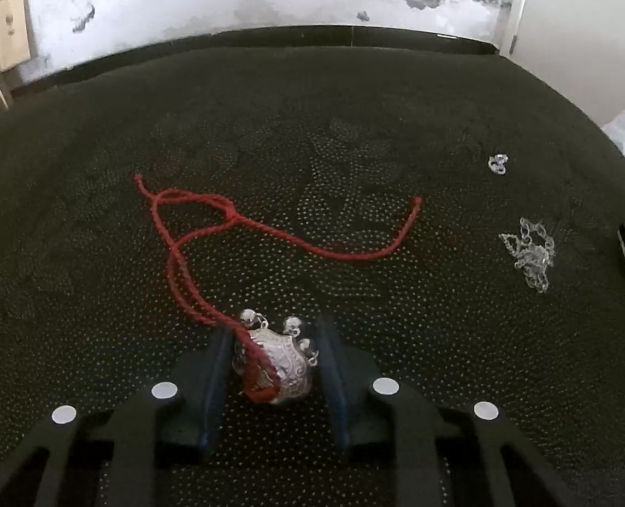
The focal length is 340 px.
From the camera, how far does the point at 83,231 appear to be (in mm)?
150

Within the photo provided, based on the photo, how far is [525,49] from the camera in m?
1.135

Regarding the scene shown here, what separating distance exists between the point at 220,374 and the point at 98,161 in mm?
173

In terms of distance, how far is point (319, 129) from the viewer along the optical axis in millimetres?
204

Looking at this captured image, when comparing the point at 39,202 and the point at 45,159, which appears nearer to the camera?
the point at 39,202

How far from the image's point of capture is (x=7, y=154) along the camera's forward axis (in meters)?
0.189

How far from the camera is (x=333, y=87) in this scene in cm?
23.7

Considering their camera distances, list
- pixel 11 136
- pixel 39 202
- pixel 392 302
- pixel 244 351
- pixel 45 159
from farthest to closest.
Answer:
pixel 11 136
pixel 45 159
pixel 39 202
pixel 392 302
pixel 244 351

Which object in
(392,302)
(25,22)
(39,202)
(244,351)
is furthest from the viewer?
(25,22)

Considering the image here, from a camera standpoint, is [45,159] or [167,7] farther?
[167,7]

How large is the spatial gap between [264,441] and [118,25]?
156.1 centimetres

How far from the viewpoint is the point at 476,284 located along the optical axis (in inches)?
5.74

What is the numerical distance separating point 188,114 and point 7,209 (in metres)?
0.148

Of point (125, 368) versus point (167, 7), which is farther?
point (167, 7)

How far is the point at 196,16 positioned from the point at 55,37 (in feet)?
2.177

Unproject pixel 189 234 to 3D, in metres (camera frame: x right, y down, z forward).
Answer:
(-0.058, -0.009, 0.152)

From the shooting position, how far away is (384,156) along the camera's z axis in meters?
0.192

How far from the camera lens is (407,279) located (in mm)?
146

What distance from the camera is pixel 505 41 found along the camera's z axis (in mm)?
1235

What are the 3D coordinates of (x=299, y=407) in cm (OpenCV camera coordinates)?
(-0.3, 5.6, 11.3)

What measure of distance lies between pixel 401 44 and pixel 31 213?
162.8 cm

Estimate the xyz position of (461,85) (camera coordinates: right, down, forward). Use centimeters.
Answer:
(14.5, -15.3, 26.4)

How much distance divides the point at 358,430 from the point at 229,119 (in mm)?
199
